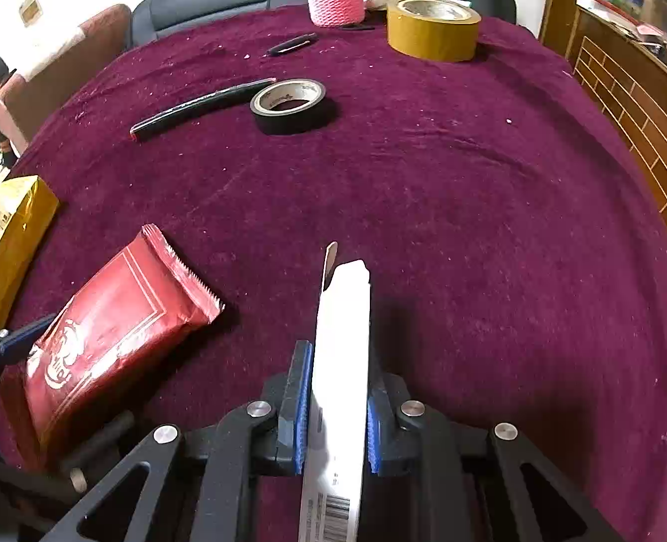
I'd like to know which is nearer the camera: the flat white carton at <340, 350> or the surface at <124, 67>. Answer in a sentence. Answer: The flat white carton at <340, 350> is closer to the camera.
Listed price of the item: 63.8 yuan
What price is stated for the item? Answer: The stated price of the item is 63.8 yuan.
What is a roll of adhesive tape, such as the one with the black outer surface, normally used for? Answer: Binding, sealing or insulating things.
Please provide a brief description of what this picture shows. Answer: A gripper holds an item between its jaws above a table covered with a dark purple cloth, on which packets, rolls of tape and other small items are lying.
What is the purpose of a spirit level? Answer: A spirit level is used to check whether a surface is perfectly horizontal or vertical.
